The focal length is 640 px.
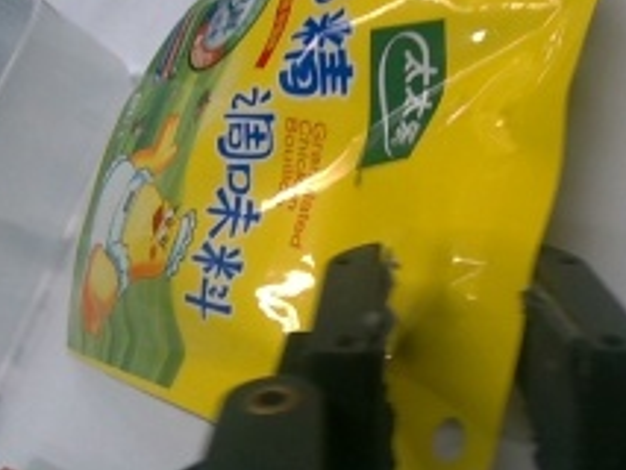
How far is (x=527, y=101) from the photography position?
9.3 cm

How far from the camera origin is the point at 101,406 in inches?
8.45

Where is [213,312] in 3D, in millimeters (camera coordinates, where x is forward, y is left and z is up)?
(136, 20, -16)

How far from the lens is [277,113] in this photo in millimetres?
132

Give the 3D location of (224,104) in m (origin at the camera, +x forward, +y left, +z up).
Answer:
(0.152, 0.020, 0.030)

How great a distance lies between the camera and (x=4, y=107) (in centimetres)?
26.1

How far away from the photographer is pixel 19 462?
9.49 inches

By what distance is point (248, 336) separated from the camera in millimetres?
124

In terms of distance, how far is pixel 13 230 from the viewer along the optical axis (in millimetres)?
270

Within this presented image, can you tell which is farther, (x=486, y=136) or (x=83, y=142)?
(x=83, y=142)

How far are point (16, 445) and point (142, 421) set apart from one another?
0.084m

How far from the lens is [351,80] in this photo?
11.8 cm

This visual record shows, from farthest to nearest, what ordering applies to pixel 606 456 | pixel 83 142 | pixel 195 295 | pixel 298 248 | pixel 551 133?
pixel 83 142, pixel 195 295, pixel 298 248, pixel 551 133, pixel 606 456

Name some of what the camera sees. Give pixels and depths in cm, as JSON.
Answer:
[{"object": "yellow pouch", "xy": [362, 130], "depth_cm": 11.1}]

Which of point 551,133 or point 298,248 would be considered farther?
point 298,248

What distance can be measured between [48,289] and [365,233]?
0.698ft

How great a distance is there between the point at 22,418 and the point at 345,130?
7.86 inches

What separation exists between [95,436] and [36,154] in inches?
4.78
